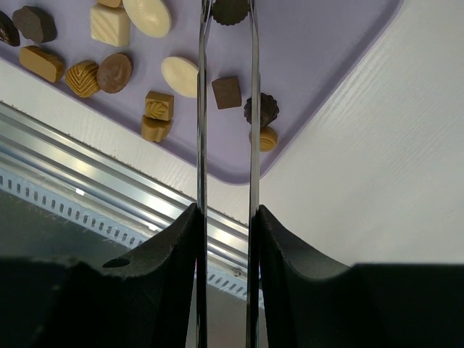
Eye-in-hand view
### With 12 o'clock as straight ahead, which is closer to the direction of the chocolate at x=114, y=72 for a viewer at the camera looking where it looks: 3 o'clock or 9 o'clock?
9 o'clock

### Suppose the chocolate at x=114, y=72 and a cup placed at the exact middle of the image trade positions. Which way does the cup travel, right or left?
Left

